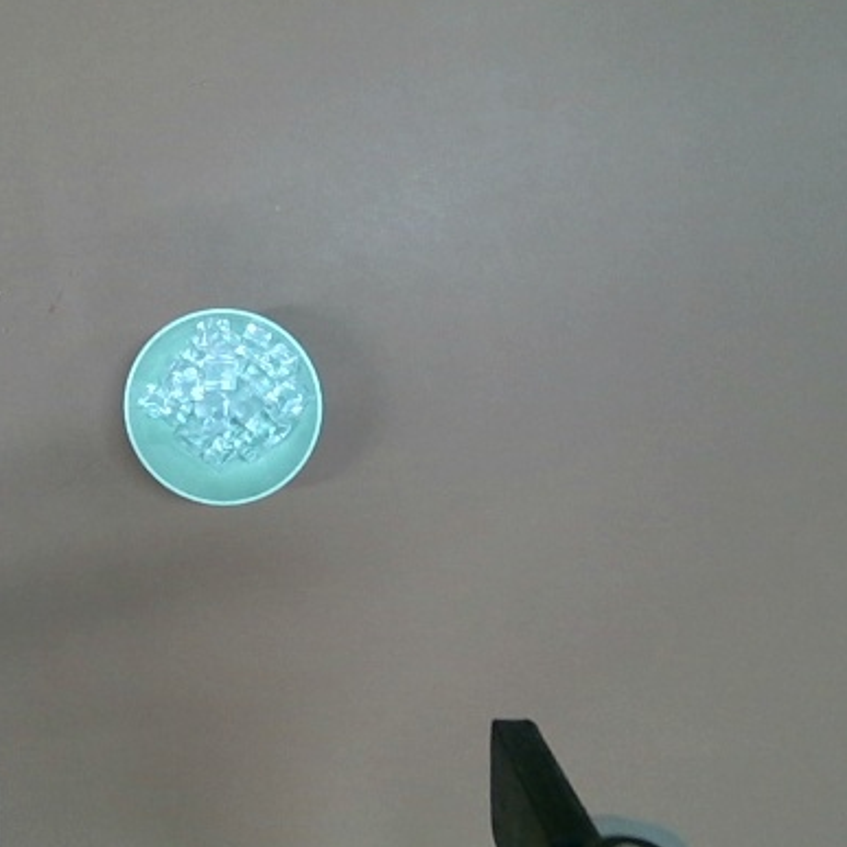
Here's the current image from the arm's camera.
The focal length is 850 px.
Distance from the jaw tips to the green bowl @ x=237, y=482 along the approach axis? Use m. No need to be exact.
Answer: 0.44
Which side of the fingers is the green bowl on, and how far over? Use m. No need to be exact.
Answer: 0.03 left
